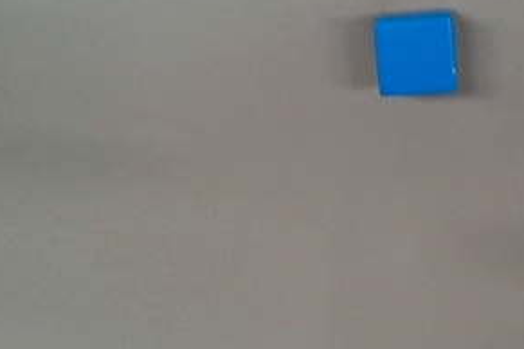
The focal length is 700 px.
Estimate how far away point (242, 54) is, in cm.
50.2
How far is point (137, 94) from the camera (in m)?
0.52
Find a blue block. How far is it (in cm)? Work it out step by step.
Pixel: (413, 42)
Endpoints: (414, 14), (417, 94)
Span in the image = sqrt((417 - 414)^2 + (94 - 14)^2) = 80 px
True span: about 5.1 cm
Distance = focal length * true span / span in the image = 700 * 5.1 / 80 = 44.6 cm
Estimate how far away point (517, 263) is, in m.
0.53
